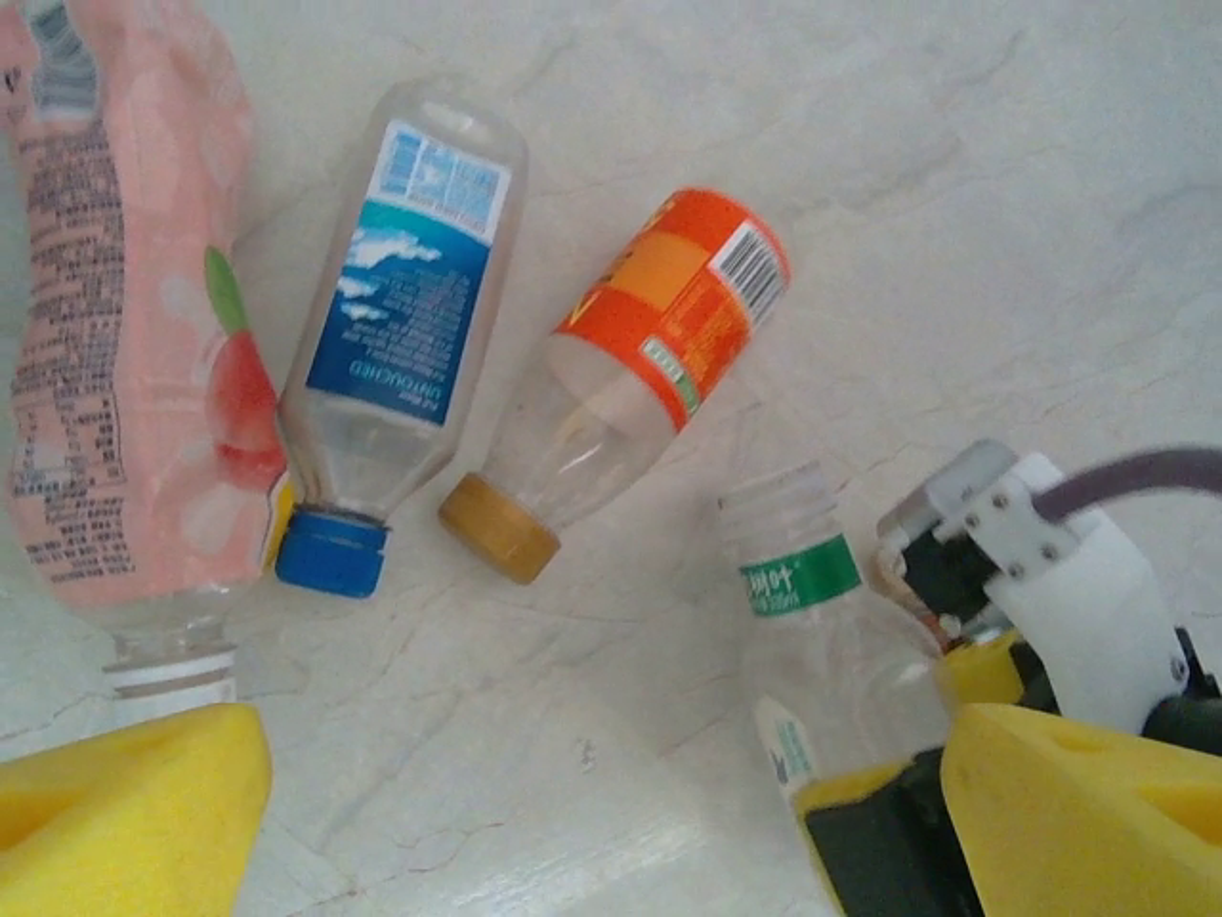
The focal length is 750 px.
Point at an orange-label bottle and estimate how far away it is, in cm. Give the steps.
Position in the image: (694, 285)
Opposite edges: (626, 248), (743, 346)
Size in pixels = sqrt((743 - 626)^2 + (346 - 248)^2) = 153 px
Actual size ≈ 5.4 cm
Depth = focal length * actual size / size in pixels = 750 * 5.4 / 153 = 26.5 cm
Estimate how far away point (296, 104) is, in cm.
27.5
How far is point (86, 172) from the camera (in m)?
0.192
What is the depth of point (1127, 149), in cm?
44.3
